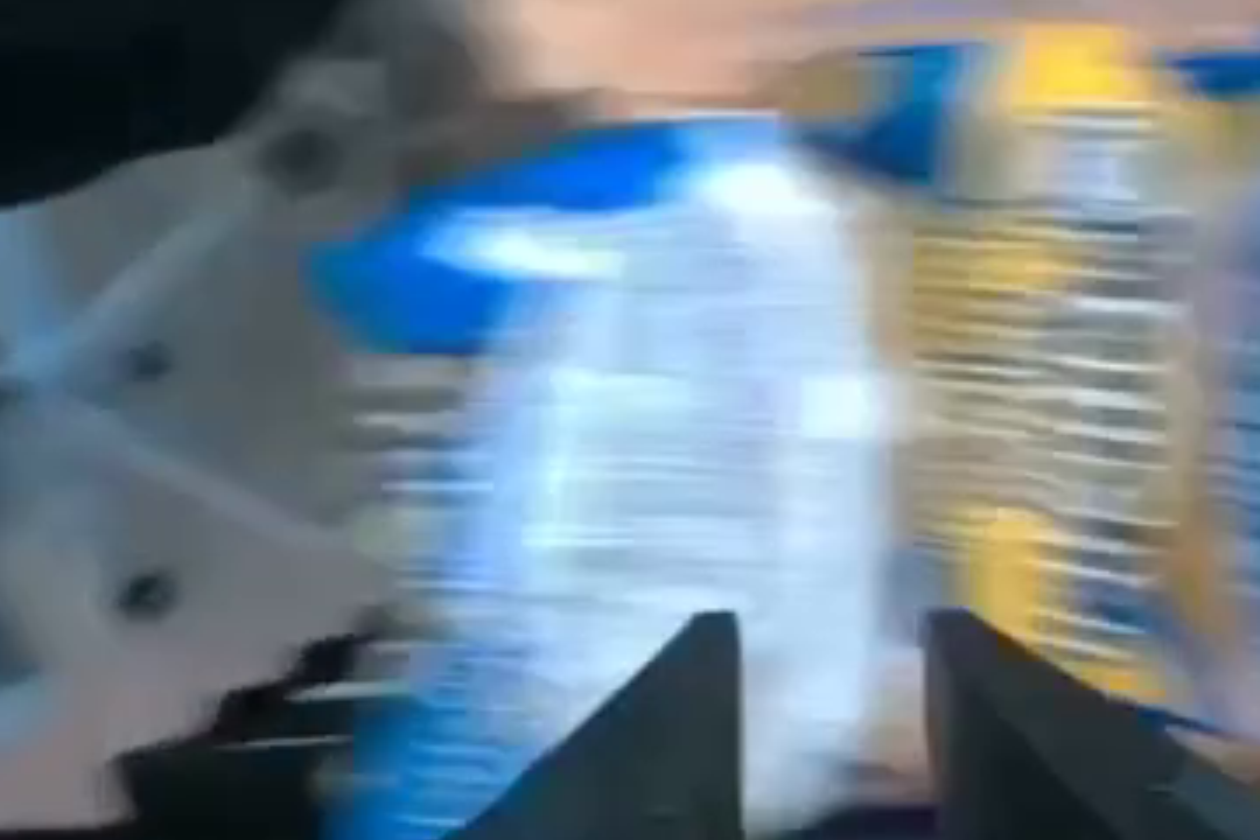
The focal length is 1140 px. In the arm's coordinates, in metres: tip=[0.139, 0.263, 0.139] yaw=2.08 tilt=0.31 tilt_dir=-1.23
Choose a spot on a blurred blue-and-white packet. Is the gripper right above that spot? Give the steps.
Blurred blue-and-white packet: at (624, 453)
Where the gripper would land: (992, 356)
Gap right in the picture: about -0.044 m
Gap up in the picture: about 0.002 m
Picture right, in the arm's axes = (cos(yaw), sin(yaw)) = (cos(2.08), sin(2.08)) = (-0.487, 0.873)
Picture up, in the arm's axes = (-sin(yaw), cos(yaw)) = (-0.873, -0.487)
Move = gap right * picture right + gap up * picture up = -0.044 * (-0.487, 0.873) + 0.002 * (-0.873, -0.487) = (0.020, -0.039) m
Goal = tip + move = (0.139, 0.263) + (0.020, -0.039) = (0.159, 0.224) m
Distance to move = sqrt(0.020^2 + (-0.039)^2) = 0.044 m
Lined up (within 0.02 m)? 0.044 >= 0.02, so no
